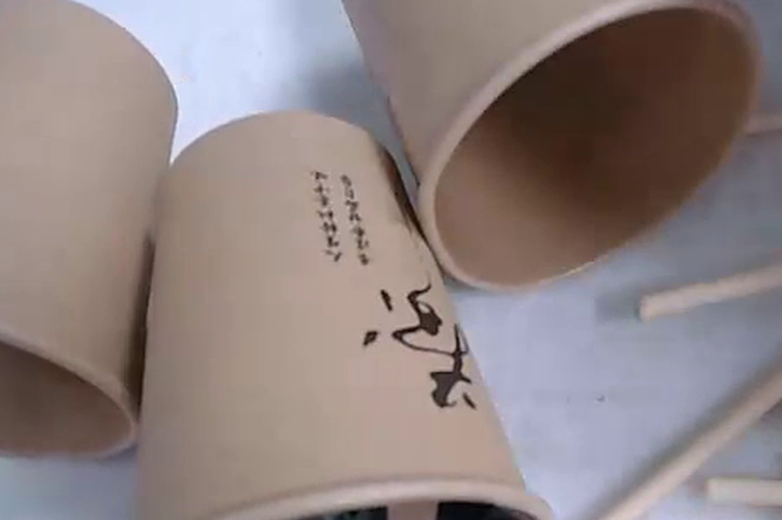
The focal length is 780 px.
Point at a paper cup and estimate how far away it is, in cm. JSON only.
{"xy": [569, 90], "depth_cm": 19.7}
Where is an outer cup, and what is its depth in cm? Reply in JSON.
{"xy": [24, 135], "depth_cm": 15.1}
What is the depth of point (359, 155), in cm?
15.2
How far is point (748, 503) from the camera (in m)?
0.166
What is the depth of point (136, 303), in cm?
15.8
